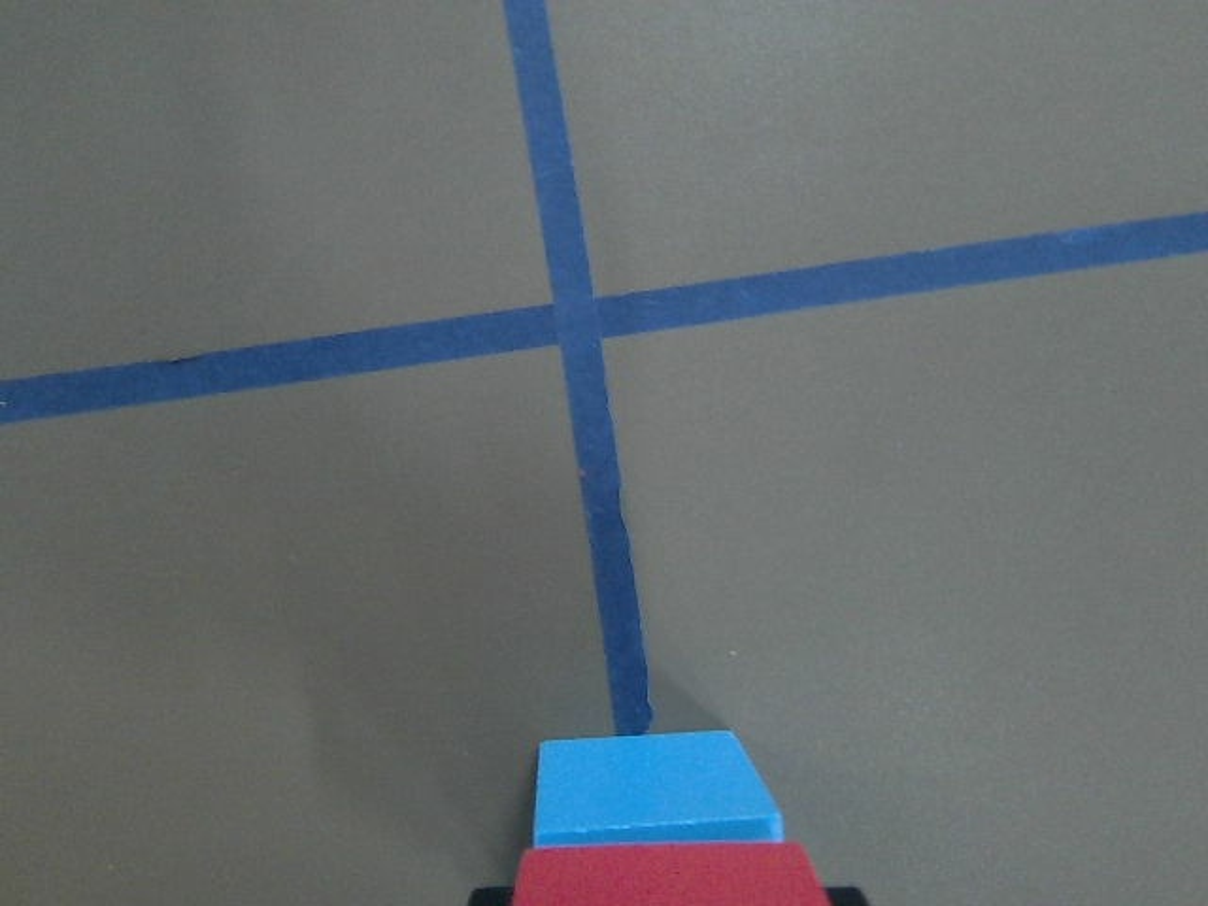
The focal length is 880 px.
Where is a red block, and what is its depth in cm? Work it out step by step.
Pixel: (648, 872)
Opposite edges: (520, 873), (814, 873)
Apparent size = 814 - 520 = 294 px
True size ≈ 4.6 cm
Depth = focal length × true size / apparent size = 880 × 4.6 / 294 = 13.8 cm
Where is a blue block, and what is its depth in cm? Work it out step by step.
Pixel: (672, 788)
Opposite edges: (537, 791), (765, 785)
Apparent size = √((765 - 537)² + (791 - 785)²) = 228 px
True size ≈ 4.8 cm
Depth = focal length × true size / apparent size = 880 × 4.8 / 228 = 18.5 cm
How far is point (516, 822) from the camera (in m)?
0.214
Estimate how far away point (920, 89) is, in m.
0.212
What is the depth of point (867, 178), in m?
0.213
